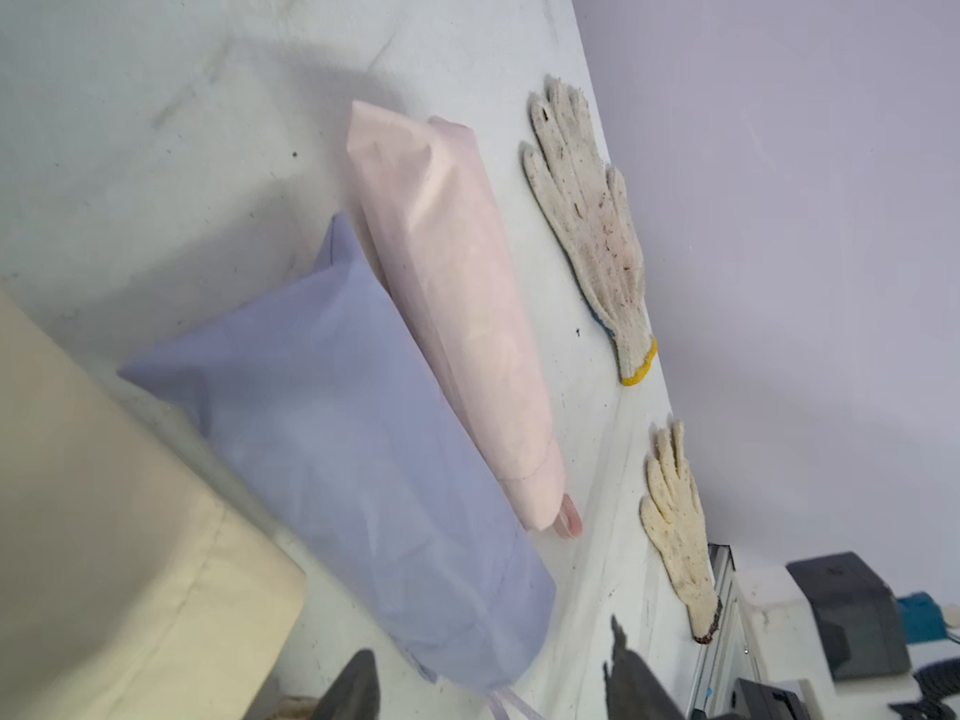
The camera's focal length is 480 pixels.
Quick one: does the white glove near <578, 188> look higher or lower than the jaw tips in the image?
higher
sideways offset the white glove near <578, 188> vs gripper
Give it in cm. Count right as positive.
5.6
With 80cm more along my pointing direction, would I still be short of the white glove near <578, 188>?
no
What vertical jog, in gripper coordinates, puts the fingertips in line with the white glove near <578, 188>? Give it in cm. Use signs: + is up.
6.6
